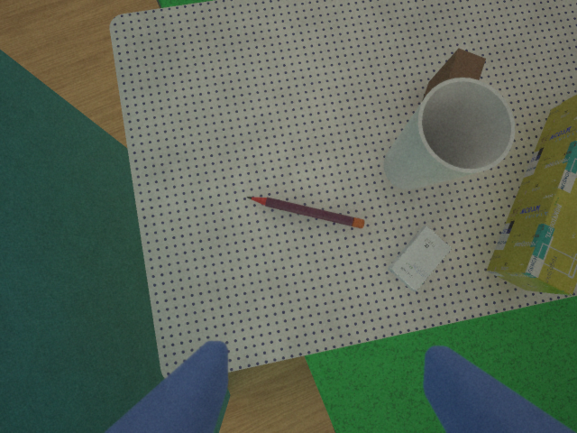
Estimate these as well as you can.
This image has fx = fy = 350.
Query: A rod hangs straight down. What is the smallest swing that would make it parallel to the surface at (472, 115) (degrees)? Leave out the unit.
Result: 6
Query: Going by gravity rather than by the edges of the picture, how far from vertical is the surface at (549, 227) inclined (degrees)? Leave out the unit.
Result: 89
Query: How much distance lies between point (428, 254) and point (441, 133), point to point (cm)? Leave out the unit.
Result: 11.7
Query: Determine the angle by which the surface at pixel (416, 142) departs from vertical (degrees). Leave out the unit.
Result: 5
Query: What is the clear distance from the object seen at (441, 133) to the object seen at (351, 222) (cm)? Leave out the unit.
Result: 5.0
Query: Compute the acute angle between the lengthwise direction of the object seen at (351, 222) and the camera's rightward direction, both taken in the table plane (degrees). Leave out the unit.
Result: 13
